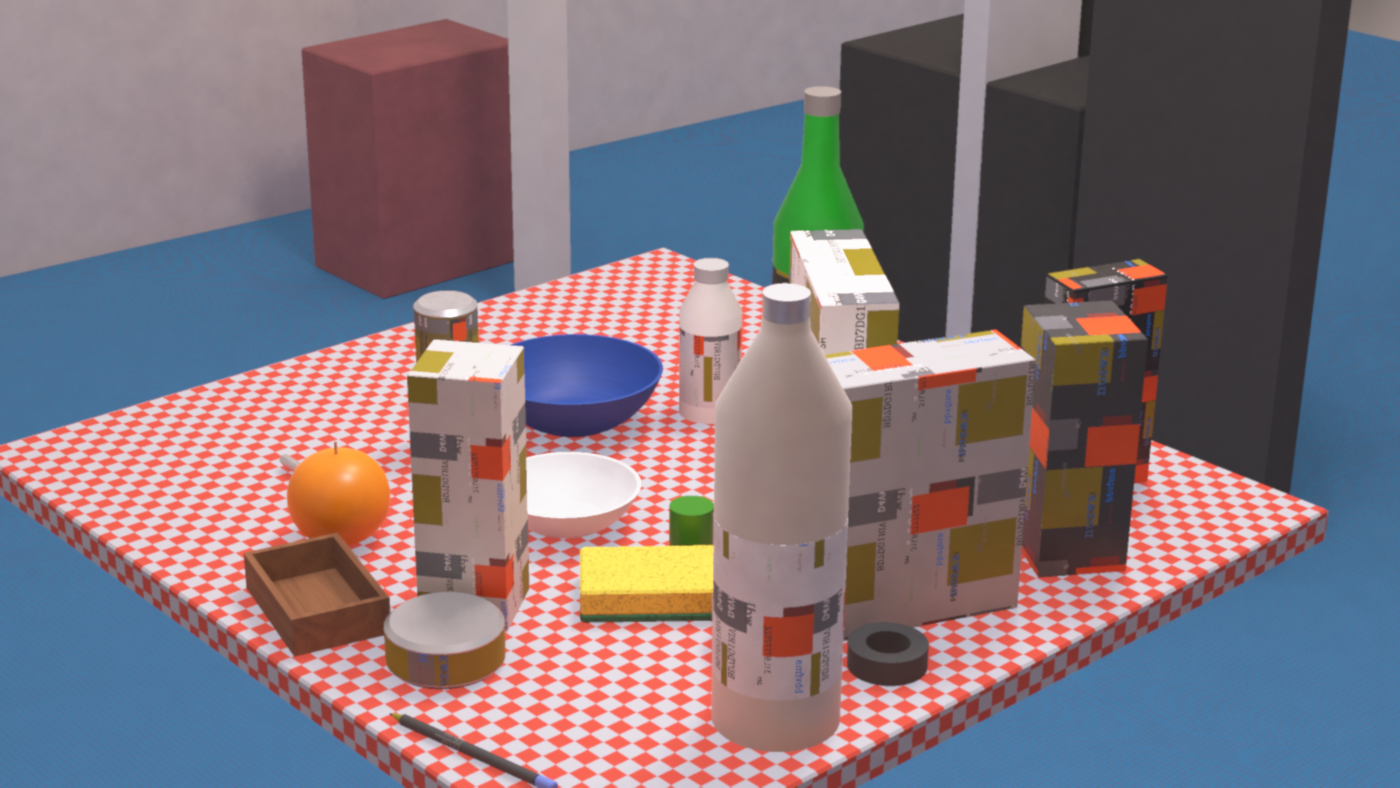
Which object has the greater depth, the tray seen at 316,593 or the surface at 630,283?
The surface at 630,283.
Measure how far the tray seen at 316,593 and the surface at 707,527 are from each other.
30 centimeters.
Tell me the distance from the viewpoint to the bowl seen at 585,381.
204 centimeters.
From this vantage point, how far off is the box seen at 470,472?
161 centimeters.
